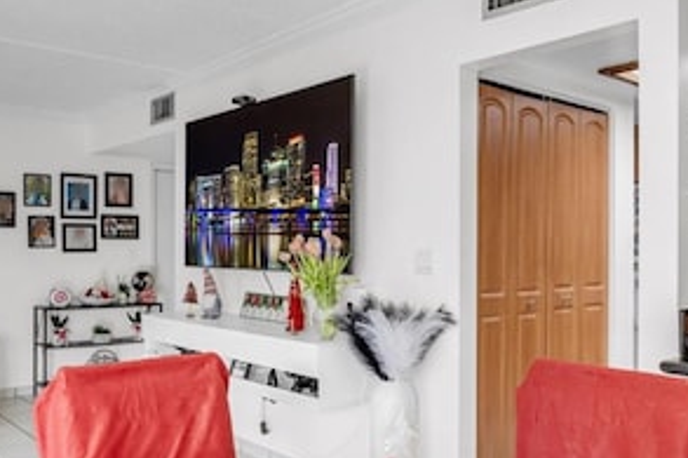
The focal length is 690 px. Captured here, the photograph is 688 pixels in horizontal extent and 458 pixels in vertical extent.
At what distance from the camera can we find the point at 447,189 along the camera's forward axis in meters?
3.17

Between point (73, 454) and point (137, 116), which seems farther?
point (137, 116)

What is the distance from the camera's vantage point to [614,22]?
2.53 meters

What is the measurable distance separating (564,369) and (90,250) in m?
5.42

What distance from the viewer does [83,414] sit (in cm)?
174

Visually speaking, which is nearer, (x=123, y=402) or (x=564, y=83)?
(x=123, y=402)

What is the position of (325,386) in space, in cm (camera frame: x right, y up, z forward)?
(-10, -77, 333)

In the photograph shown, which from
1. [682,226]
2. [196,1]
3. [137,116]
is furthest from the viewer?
[137,116]

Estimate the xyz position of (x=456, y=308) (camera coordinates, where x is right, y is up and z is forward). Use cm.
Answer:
(50, -36, 312)

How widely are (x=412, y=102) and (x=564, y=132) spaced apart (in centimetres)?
111

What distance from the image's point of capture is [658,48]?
242cm

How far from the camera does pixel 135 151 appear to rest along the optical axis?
6.23m

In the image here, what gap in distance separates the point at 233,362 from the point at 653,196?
2522 mm

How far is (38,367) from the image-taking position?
19.8 ft

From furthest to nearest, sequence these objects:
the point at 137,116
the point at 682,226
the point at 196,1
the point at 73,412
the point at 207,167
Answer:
the point at 137,116
the point at 207,167
the point at 196,1
the point at 682,226
the point at 73,412

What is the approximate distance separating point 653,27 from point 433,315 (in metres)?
1.47

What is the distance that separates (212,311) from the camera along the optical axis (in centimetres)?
446

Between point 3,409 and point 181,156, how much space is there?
103 inches

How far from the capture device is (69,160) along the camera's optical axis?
6.33 meters

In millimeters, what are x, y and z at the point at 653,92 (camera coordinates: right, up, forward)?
(1071, 470, 2442)

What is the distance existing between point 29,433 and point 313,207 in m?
2.87

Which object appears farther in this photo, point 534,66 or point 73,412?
point 534,66

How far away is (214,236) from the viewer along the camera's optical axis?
14.9 ft
